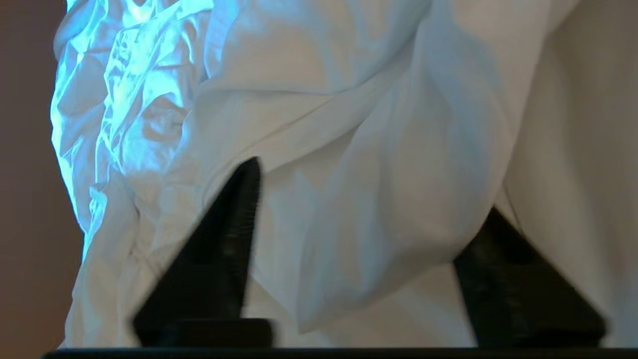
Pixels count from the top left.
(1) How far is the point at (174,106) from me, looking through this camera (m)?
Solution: 0.294 m
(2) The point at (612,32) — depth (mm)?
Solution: 132 mm
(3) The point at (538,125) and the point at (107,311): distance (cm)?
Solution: 35.1 cm
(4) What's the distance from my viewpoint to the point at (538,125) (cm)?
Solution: 15.0 cm
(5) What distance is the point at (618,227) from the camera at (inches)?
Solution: 5.3 in
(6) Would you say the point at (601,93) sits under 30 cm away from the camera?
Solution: yes
